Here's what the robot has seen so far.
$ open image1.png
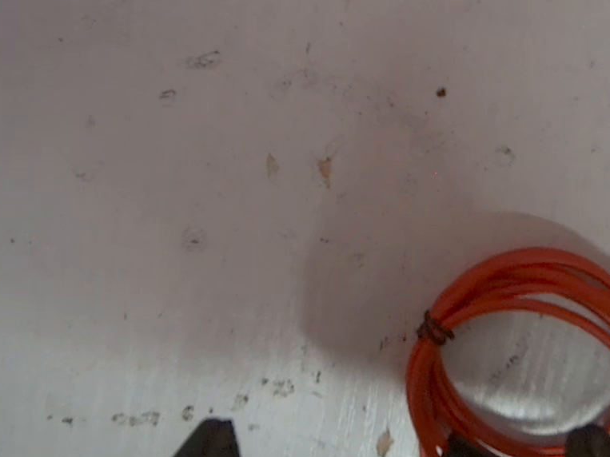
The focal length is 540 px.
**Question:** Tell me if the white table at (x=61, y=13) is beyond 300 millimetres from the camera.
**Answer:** nope

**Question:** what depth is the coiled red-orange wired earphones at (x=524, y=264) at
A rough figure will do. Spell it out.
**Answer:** one hundred thirteen millimetres

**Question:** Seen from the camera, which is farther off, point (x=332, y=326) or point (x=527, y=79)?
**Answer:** point (x=332, y=326)

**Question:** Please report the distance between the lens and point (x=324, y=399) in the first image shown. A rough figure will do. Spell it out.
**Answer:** one hundred thirty-three millimetres

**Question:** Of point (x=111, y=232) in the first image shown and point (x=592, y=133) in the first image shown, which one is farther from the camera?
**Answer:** point (x=111, y=232) in the first image shown

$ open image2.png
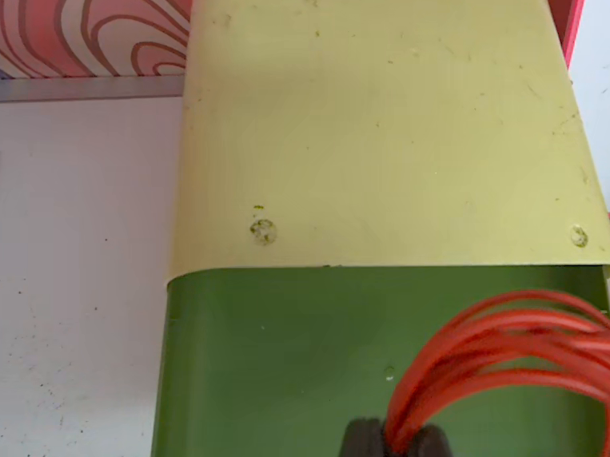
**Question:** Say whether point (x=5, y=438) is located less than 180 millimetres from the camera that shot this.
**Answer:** nope

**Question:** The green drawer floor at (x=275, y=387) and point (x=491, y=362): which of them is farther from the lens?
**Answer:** the green drawer floor at (x=275, y=387)

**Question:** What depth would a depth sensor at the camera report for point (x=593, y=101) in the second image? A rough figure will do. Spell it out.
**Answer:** three hundred forty-seven millimetres

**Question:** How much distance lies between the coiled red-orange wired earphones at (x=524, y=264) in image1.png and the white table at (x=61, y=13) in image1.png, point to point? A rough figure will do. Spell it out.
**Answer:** one hundred seventeen millimetres

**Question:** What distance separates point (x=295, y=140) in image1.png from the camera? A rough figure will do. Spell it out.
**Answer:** one hundred twenty-two millimetres

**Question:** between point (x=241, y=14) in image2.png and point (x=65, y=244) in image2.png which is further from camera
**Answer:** point (x=65, y=244) in image2.png

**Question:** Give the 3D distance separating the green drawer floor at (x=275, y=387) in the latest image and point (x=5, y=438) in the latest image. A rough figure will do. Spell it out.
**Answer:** two hundred six millimetres

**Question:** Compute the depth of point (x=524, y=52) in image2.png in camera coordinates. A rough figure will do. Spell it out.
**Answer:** two hundred forty-nine millimetres

